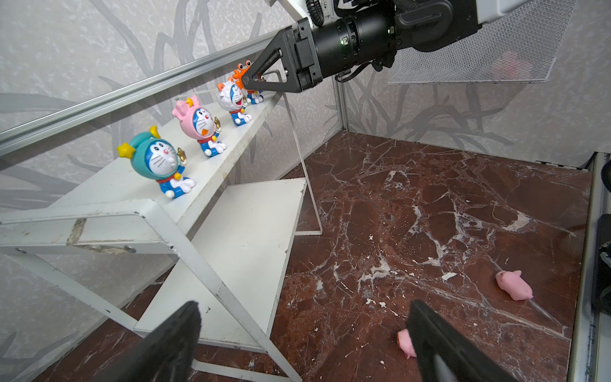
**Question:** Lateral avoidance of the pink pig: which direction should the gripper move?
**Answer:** Left.

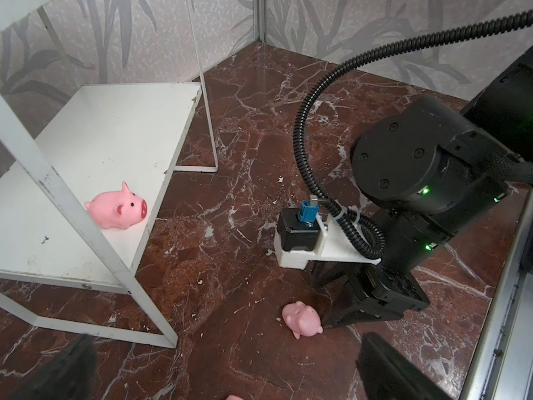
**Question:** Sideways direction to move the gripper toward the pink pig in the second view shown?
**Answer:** Left.

